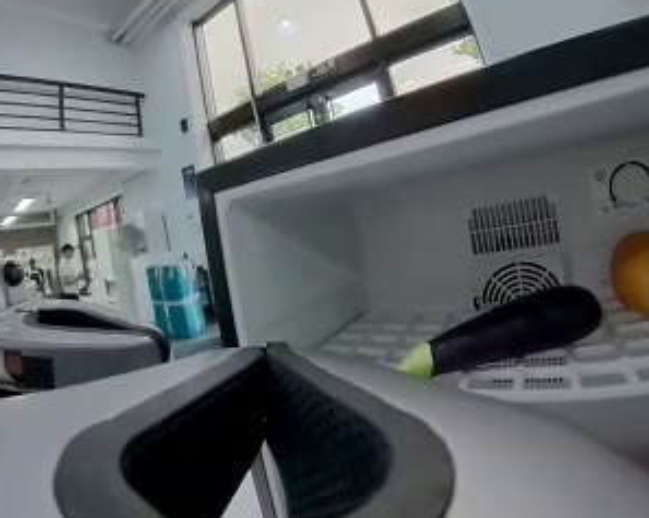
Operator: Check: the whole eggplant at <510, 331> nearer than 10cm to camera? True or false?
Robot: False
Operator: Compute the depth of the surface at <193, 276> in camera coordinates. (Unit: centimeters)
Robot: About 365.8cm
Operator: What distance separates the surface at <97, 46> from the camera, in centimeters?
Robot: About 352.0cm
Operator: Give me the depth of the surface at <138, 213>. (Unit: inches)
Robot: About 179.7in
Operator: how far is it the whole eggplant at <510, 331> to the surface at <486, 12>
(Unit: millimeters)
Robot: About 3121mm
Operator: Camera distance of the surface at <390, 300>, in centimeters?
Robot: About 41.2cm
